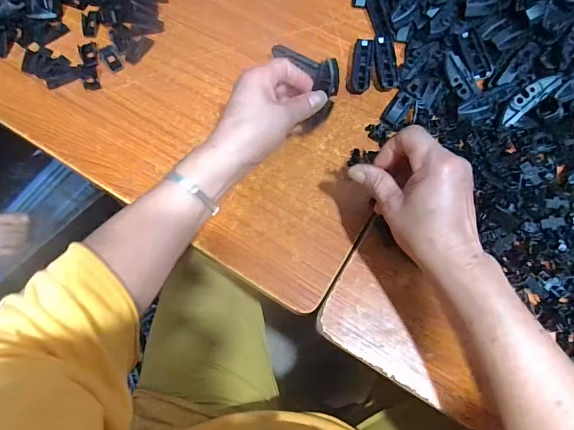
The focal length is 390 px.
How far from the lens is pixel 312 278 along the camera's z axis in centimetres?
39.0

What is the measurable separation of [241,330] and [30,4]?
49.6 cm

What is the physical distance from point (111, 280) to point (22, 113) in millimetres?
302

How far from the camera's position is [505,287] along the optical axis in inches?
11.09

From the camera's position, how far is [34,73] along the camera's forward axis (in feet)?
1.556

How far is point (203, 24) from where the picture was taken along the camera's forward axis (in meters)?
0.505

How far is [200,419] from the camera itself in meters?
0.404

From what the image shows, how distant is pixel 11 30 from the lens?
0.493 m

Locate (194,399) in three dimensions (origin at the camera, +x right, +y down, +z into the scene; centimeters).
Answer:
(-10.2, 20.4, 42.9)

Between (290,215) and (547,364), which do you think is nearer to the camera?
(547,364)

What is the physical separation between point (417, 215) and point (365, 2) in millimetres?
338

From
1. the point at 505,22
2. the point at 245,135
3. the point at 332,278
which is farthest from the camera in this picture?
the point at 505,22

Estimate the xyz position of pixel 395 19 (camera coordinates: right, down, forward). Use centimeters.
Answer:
(12.7, -22.9, 45.5)

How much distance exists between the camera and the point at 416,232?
295mm

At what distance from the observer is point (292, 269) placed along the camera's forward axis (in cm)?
39.4

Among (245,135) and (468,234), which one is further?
(245,135)

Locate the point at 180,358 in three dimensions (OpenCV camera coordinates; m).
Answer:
(-0.123, 0.166, 0.449)

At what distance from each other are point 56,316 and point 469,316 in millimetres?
293

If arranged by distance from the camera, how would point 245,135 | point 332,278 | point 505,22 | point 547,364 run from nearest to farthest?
point 547,364, point 245,135, point 332,278, point 505,22

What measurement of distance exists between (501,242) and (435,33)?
0.805ft

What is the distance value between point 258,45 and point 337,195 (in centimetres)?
22.6

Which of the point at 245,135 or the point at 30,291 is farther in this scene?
the point at 245,135
